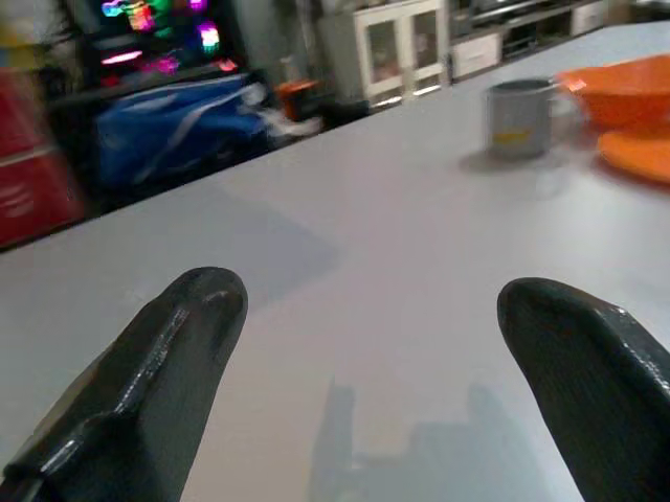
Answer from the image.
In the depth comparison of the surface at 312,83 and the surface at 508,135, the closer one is the surface at 508,135.
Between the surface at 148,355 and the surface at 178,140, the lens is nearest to the surface at 148,355.
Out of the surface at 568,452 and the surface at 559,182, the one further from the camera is the surface at 559,182.
